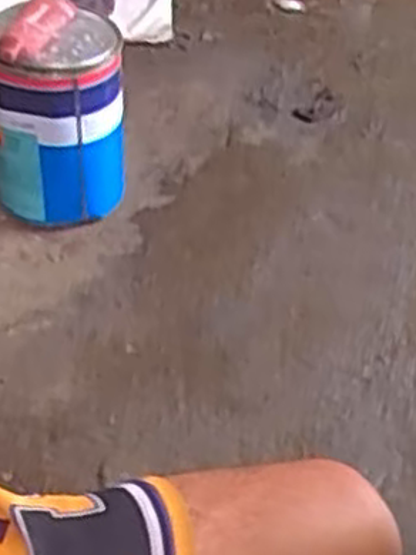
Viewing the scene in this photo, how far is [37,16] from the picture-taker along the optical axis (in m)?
1.10

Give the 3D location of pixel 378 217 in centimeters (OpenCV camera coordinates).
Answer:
(22.7, -8.0, 125.5)

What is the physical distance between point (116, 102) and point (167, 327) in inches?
10.83

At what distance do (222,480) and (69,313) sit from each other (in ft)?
1.72

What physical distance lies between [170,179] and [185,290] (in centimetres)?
20.3

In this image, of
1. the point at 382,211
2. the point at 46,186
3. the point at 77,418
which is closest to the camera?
the point at 77,418

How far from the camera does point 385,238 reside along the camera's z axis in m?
1.22

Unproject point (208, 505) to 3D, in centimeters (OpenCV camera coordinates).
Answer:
(0.0, 13.8, 56.9)

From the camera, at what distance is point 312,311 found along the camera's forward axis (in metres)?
1.10

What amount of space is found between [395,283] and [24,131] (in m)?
0.47

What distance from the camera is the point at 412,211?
126.9cm

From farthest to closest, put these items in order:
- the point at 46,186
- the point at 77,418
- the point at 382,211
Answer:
the point at 382,211, the point at 46,186, the point at 77,418

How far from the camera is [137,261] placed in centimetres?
115.9

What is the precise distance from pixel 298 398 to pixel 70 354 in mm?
251

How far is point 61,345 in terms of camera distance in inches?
41.56

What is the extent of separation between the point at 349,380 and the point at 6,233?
45.5 centimetres

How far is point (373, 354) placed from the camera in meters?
1.05

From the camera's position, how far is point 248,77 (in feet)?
4.79

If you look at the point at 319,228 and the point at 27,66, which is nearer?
the point at 27,66

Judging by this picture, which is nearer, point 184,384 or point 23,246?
point 184,384

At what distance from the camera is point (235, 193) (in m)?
1.26

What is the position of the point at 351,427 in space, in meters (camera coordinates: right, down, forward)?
(0.151, 0.158, 0.982)

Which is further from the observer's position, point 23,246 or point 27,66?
point 23,246
